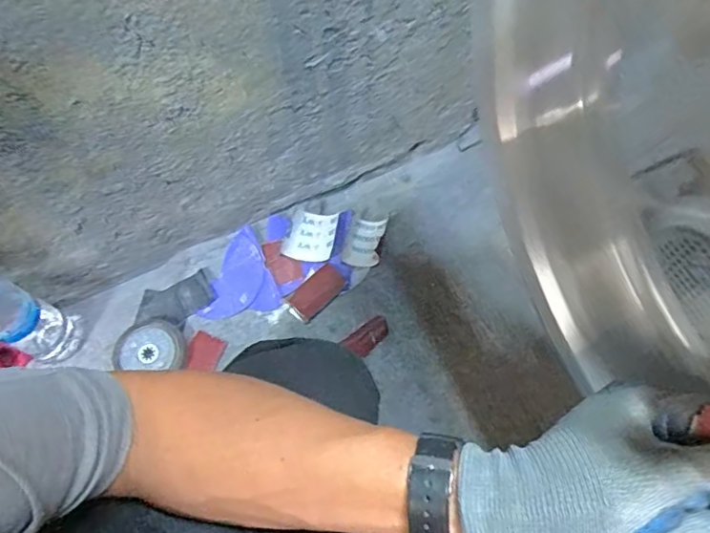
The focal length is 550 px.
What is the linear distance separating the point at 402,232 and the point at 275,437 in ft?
2.139

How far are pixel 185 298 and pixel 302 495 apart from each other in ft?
2.057

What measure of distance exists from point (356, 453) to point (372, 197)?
71.6cm

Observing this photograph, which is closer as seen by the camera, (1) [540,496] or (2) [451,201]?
(1) [540,496]

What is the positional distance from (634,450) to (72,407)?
0.291 meters

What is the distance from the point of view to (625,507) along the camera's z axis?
24.4 cm

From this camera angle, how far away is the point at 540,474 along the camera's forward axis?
267 millimetres

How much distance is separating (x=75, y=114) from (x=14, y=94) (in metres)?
0.063

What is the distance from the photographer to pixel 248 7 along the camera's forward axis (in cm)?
59.2

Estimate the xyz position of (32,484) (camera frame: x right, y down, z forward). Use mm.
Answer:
(-157, 106, 268)

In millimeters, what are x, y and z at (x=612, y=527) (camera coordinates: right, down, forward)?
(115, 117, 246)

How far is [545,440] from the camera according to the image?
284mm

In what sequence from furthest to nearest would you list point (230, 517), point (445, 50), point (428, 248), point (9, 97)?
point (428, 248), point (445, 50), point (9, 97), point (230, 517)

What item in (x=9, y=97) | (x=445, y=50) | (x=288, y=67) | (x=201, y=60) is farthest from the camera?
(x=445, y=50)

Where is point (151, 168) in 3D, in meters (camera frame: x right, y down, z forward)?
(-0.266, -0.128, 0.717)

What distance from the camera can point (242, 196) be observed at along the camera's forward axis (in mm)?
855

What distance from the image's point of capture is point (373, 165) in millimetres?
946

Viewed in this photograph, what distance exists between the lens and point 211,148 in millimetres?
738

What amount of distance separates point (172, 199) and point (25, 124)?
0.230m

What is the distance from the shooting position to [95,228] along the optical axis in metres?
0.760

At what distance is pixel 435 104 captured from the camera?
883 millimetres

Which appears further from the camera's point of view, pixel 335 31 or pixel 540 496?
pixel 335 31

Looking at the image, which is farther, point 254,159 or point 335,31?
point 254,159
